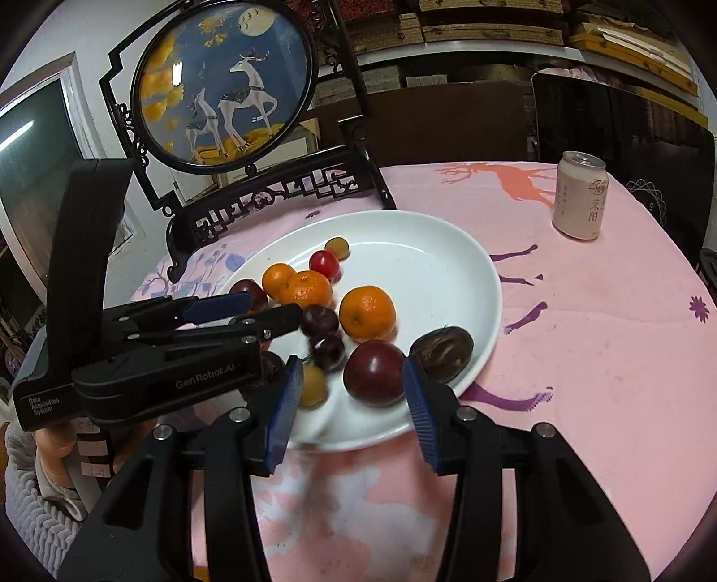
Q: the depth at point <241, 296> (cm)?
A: 20.5 cm
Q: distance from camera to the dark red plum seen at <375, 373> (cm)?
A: 14.7 cm
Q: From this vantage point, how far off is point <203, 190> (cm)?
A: 125.7 cm
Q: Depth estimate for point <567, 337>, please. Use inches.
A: 6.3 in
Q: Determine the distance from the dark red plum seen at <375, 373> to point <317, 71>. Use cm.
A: 39.5 cm
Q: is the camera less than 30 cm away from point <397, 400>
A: yes
